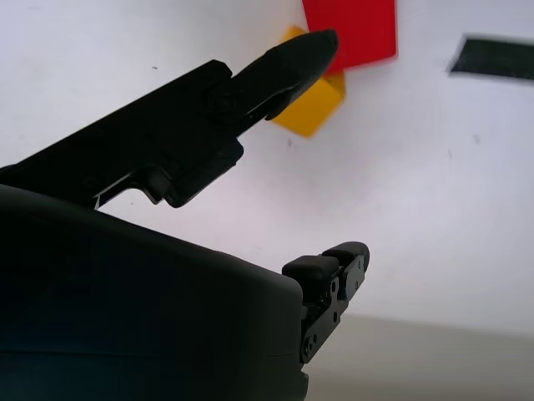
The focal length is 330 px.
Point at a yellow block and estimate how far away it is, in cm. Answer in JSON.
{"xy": [312, 109], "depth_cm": 22.4}
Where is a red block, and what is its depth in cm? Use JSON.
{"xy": [364, 24], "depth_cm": 19.6}
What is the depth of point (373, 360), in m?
0.776
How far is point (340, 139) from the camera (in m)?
0.310
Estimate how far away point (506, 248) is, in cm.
43.1
